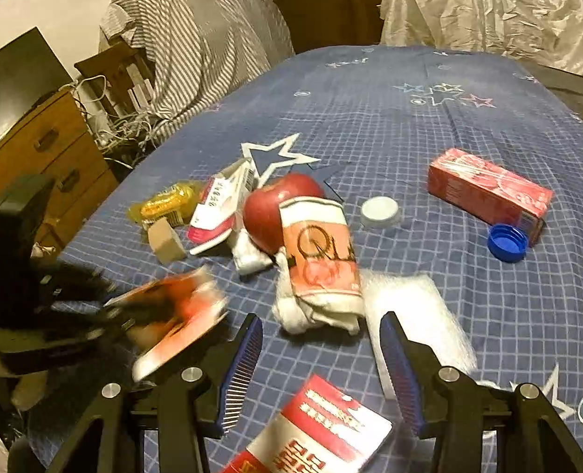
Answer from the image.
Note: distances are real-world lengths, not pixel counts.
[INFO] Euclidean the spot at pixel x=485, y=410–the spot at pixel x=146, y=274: 309 mm
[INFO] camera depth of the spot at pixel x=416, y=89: 486 mm
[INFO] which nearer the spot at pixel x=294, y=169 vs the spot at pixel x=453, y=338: the spot at pixel x=453, y=338
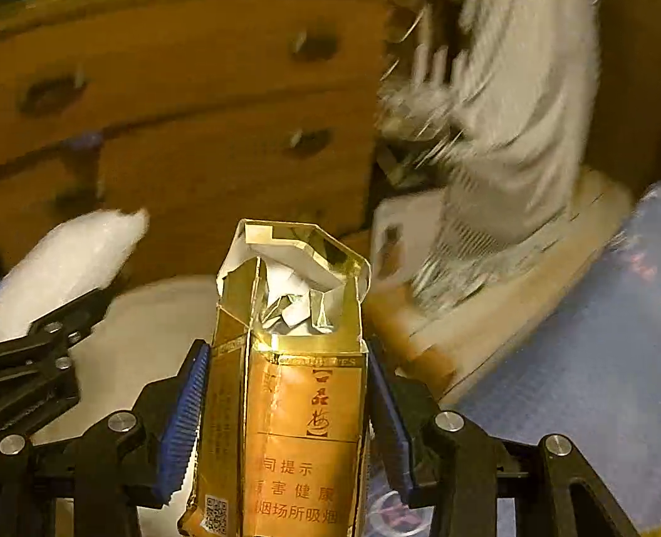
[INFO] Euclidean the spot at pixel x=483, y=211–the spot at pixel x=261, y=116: 676 mm
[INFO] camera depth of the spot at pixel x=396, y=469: 79 mm
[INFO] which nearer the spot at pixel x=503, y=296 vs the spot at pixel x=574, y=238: the spot at pixel x=503, y=296
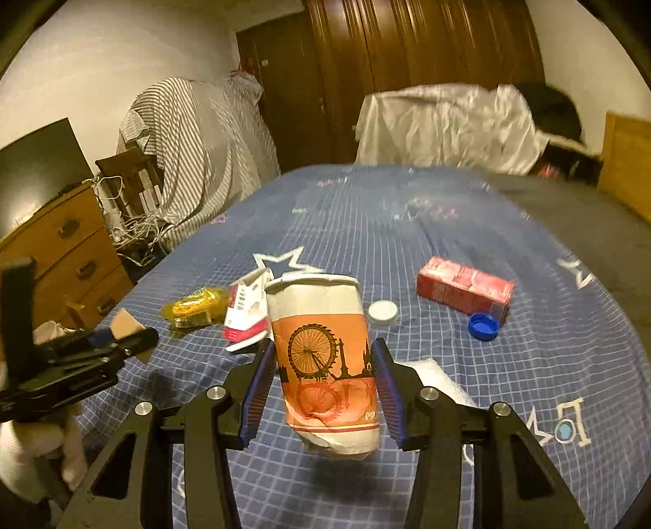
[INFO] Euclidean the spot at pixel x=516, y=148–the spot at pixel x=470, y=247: 1140 mm
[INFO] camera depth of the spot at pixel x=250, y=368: 89 mm
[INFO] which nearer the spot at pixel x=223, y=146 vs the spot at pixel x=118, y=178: the spot at pixel x=118, y=178
